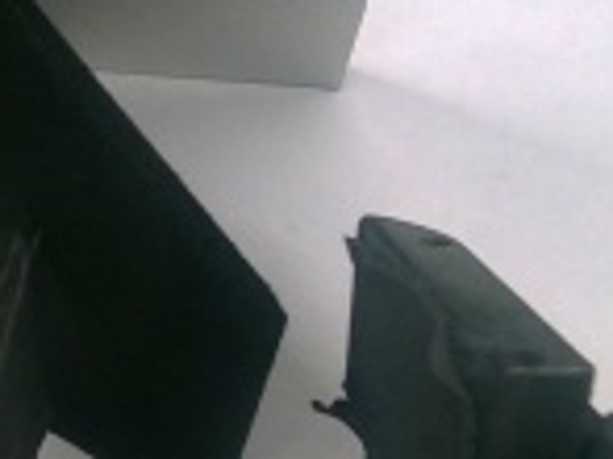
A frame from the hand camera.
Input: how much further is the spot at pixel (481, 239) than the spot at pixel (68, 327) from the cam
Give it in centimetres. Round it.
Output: ~7 cm
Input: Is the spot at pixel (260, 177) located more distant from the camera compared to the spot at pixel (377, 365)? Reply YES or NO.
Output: YES
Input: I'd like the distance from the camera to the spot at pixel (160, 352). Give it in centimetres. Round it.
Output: ~9 cm
